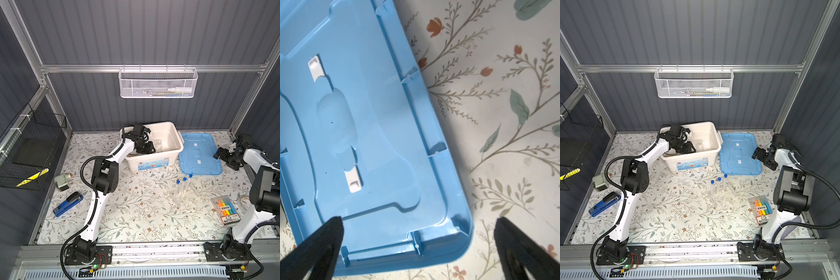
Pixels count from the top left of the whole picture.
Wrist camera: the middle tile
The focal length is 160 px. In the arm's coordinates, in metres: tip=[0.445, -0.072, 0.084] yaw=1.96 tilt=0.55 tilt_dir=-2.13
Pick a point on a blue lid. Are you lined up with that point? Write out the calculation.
Blue lid: pixel (361, 121)
Where the gripper would land: (439, 188)
Error right in the picture ≈ -0.092 m
Error up in the picture ≈ 0.064 m
Picture right, in the arm's axes = (cos(yaw), sin(yaw)) = (cos(1.96), sin(1.96)) = (-0.379, 0.925)
Picture up, in the arm's axes = (-sin(yaw), cos(yaw)) = (-0.925, -0.379)
Move = error right × picture right + error up × picture up = -0.092 × (-0.379, 0.925) + 0.064 × (-0.925, -0.379) = (-0.024, -0.109) m
New position = tip + move = (0.445, -0.072) + (-0.024, -0.109) = (0.421, -0.181) m
Distance to move = √((-0.024)² + (-0.109)²) = 0.112 m
Lined up (within 0.02 m)? 0.112 ≥ 0.02, so no
